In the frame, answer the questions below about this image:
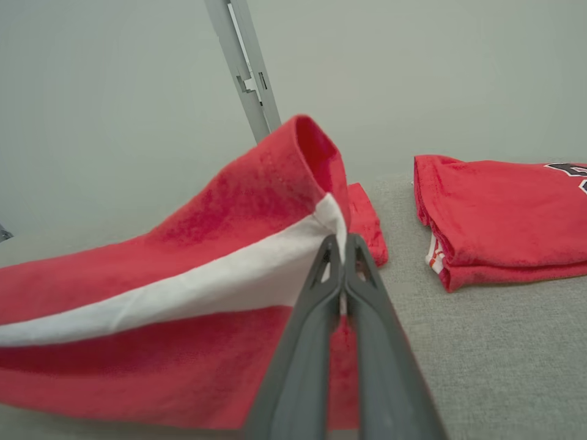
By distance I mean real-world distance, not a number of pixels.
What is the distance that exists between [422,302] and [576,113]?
26.76 inches

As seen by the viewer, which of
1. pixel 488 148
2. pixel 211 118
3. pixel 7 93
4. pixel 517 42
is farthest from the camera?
pixel 7 93

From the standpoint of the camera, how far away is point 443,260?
23.3 centimetres

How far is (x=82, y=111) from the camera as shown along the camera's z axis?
0.808 m

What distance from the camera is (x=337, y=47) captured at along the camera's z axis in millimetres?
598

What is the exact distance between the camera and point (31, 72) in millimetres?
773

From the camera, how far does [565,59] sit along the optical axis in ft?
1.694

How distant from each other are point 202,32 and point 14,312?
2.158ft

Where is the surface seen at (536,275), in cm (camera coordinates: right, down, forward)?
(18.6, 4.3, 20.7)

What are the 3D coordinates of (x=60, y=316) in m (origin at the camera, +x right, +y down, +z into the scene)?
(-0.103, 0.043, 0.143)

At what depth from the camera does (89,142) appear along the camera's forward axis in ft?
2.821

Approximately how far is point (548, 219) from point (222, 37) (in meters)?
0.669

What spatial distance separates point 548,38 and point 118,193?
1.122 m

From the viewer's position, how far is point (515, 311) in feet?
0.650

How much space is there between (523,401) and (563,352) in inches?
1.80

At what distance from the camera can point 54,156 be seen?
908mm

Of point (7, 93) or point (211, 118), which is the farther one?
point (7, 93)

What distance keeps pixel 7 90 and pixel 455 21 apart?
3.509 feet

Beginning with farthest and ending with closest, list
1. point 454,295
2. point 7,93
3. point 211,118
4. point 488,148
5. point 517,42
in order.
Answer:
1. point 7,93
2. point 211,118
3. point 488,148
4. point 517,42
5. point 454,295

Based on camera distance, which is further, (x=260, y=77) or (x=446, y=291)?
(x=260, y=77)

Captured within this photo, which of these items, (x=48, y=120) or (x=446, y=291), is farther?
(x=48, y=120)

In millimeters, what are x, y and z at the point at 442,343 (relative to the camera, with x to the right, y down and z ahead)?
(103, 86, 196)

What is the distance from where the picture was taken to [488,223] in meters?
0.242
